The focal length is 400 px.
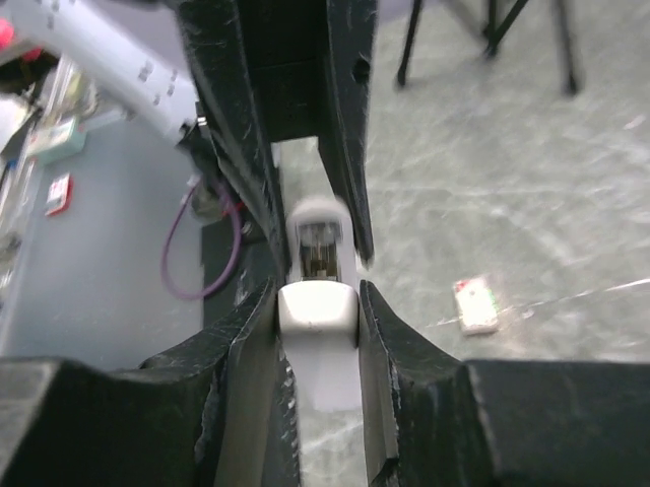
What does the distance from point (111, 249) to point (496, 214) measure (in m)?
0.563

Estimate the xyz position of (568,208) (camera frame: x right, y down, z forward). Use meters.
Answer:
(0.257, -0.036, 0.433)

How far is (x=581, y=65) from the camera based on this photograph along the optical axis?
19.87 inches

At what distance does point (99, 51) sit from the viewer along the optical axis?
0.396m

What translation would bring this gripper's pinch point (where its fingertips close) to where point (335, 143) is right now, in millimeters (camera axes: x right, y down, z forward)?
(7, -59, 15)

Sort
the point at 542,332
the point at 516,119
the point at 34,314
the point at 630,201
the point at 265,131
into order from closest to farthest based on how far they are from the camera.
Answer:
the point at 265,131 → the point at 542,332 → the point at 630,201 → the point at 516,119 → the point at 34,314

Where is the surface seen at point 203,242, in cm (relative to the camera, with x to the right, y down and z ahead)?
(-18.3, 0.2, 56.8)

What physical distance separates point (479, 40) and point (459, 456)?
0.653 metres

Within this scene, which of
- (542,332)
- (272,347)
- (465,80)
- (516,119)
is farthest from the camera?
(465,80)

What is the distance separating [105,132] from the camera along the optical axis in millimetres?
772

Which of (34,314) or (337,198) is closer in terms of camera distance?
(337,198)

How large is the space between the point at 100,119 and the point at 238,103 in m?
0.794

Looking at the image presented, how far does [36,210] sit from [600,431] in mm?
909

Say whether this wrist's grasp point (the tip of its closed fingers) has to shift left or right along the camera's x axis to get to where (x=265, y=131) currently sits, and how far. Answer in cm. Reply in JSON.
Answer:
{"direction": "left", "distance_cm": 2.2}

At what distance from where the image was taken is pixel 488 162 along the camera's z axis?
0.487 meters

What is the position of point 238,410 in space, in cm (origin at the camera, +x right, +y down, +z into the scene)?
(-2.0, 3.6, 8.4)

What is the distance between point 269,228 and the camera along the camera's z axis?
168 mm

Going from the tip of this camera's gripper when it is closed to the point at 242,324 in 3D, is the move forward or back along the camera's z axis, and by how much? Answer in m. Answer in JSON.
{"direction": "back", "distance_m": 0.049}

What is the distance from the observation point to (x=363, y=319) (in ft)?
0.386

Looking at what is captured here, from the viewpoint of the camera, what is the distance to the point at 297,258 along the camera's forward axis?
0.554 feet

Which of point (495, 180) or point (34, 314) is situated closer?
point (495, 180)

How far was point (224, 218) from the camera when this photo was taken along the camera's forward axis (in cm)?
57.3

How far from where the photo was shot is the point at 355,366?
0.483ft

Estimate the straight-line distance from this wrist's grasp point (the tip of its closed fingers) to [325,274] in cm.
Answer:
1.1

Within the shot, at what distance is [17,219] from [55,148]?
0.151 meters

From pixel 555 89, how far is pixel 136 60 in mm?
495

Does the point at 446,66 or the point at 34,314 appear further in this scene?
the point at 34,314
